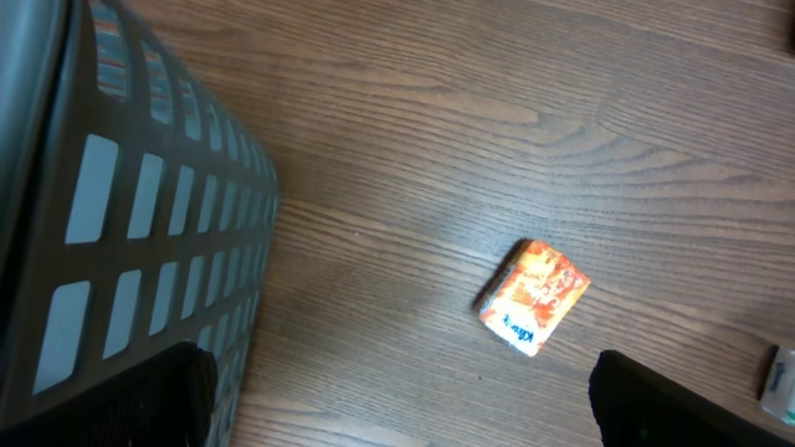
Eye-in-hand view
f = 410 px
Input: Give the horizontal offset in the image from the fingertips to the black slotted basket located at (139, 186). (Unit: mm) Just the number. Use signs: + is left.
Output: 74
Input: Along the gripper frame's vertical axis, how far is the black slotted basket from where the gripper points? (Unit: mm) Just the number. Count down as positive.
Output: -31
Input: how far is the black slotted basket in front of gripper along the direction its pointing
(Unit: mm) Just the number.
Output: 38
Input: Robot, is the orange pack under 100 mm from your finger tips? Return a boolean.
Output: false
